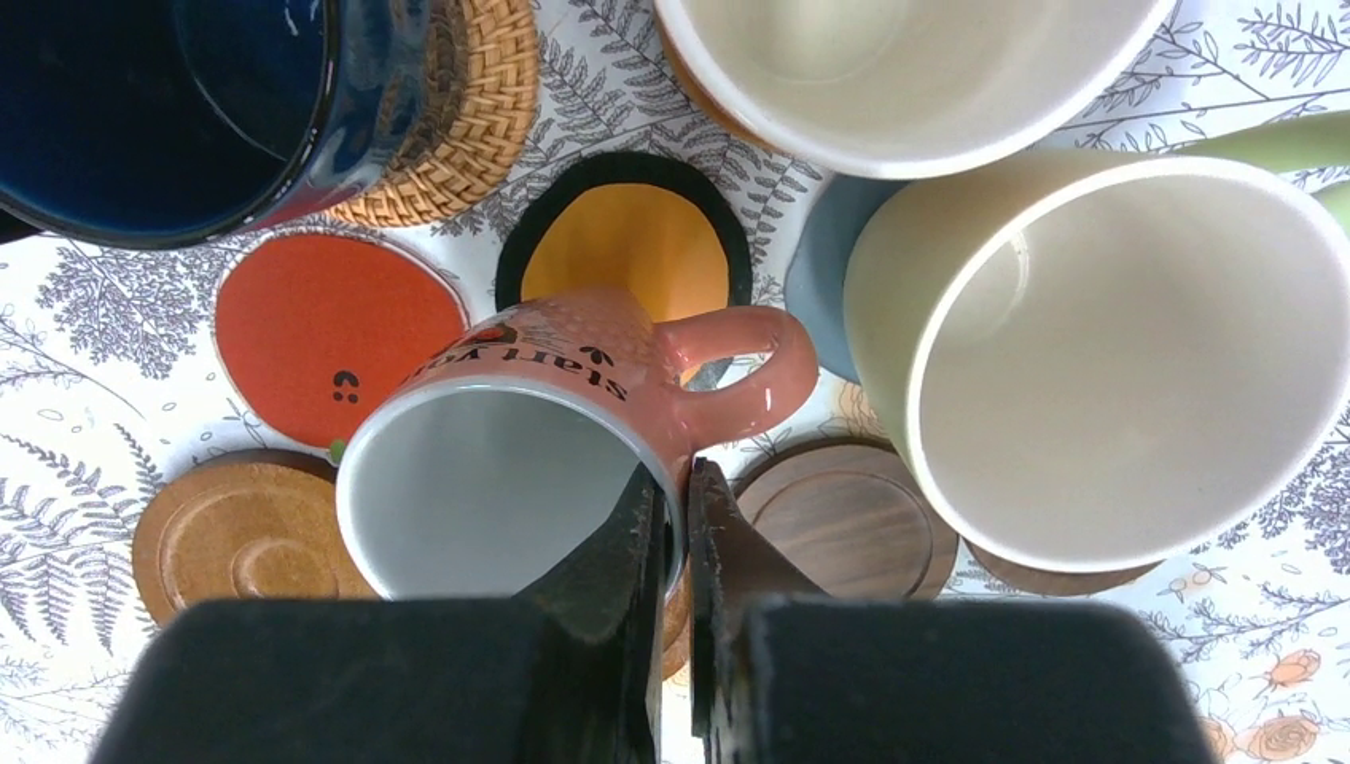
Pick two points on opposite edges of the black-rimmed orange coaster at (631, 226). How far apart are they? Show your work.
True span ≈ 7.3 cm
Edges: (515, 227), (747, 243)
Span in the image = √((747 − 515)² + (243 − 227)²) = 233 px
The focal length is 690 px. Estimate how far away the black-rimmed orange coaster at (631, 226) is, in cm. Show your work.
Depth = focal length × true span / span in the image = 690 × 7.3 / 233 = 21.6 cm
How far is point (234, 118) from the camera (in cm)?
19.0
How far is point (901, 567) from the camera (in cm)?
25.7
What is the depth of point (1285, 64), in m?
0.199
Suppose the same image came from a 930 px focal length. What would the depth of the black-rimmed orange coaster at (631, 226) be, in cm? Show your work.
Depth = focal length × true span / span in the image = 930 × 7.3 / 233 = 29.1 cm
